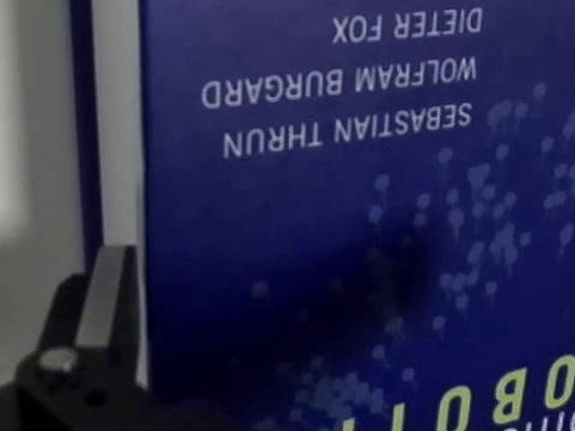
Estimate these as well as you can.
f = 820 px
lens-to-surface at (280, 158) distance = 15.7 cm
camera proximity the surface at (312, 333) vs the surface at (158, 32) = the surface at (158, 32)
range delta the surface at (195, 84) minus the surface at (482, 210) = -4.6 cm
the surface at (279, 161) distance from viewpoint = 15.7 cm
